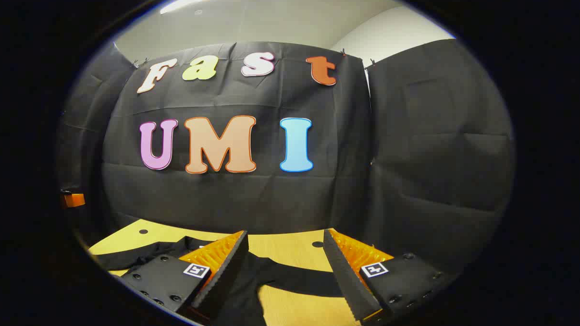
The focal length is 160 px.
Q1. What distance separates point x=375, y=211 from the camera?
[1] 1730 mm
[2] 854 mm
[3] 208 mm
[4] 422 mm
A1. [2]

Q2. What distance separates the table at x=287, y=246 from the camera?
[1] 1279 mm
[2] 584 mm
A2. [2]

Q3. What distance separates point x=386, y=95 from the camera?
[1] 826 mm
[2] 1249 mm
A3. [1]

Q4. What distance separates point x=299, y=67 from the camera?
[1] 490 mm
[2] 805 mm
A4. [2]

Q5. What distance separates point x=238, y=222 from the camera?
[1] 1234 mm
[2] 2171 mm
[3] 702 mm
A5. [3]

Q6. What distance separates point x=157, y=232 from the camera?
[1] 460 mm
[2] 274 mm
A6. [1]

